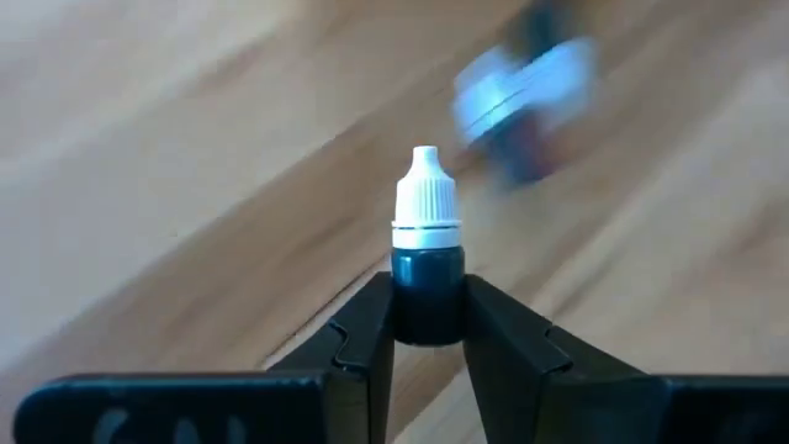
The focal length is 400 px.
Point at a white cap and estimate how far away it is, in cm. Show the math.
Location: (425, 223)
Opposite edges: (397, 197), (455, 197)
Size in the image = 455 − 397 = 58 px
Physical size ≈ 1.5 cm
Depth = focal length × physical size ÷ size in the image = 400 × 1.5 ÷ 58 = 10.3 cm
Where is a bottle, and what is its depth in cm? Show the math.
Location: (428, 259)
Opposite edges: (427, 146), (427, 344)
Size in the image = 344 − 146 = 198 px
Physical size ≈ 5.1 cm
Depth = focal length × physical size ÷ size in the image = 400 × 5.1 ÷ 198 = 10.3 cm
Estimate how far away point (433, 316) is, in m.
0.093
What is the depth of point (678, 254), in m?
0.151
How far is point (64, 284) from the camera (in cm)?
11.0
